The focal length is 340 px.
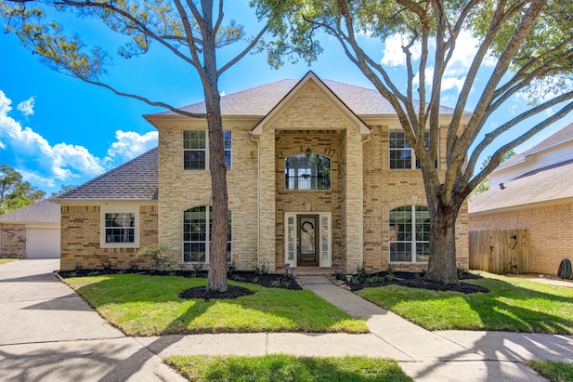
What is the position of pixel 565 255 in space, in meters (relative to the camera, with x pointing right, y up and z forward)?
(10.52, -2.42, 12.57)

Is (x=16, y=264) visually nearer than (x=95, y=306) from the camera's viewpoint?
No

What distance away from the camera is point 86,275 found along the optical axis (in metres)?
12.1

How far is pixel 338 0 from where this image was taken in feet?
30.6

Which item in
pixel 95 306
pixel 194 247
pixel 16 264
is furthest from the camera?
pixel 16 264

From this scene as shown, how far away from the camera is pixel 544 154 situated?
19.9m

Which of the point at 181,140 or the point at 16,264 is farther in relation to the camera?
the point at 16,264

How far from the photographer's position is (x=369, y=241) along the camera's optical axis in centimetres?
1311

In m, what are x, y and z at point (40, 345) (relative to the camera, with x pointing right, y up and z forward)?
(-3.77, -2.36, 5.20)

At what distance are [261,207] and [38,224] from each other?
20281 millimetres

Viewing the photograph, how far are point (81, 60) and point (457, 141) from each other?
10.7 meters

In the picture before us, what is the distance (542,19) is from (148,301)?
1433cm

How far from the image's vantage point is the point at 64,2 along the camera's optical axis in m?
9.27

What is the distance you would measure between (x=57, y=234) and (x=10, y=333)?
2251 centimetres

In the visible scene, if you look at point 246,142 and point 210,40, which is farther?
point 246,142

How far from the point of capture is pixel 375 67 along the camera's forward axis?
10229 millimetres

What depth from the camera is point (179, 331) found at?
5684 millimetres

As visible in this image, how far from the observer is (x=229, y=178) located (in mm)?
13437

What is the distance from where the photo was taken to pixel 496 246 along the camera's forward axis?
1428cm

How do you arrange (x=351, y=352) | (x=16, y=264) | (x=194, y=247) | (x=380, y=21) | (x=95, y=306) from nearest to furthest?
(x=351, y=352) < (x=95, y=306) < (x=380, y=21) < (x=194, y=247) < (x=16, y=264)

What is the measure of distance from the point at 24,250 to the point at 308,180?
878 inches

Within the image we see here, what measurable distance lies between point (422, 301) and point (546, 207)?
981 centimetres

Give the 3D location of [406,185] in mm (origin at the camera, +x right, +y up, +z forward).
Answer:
(4751, 220, 13276)
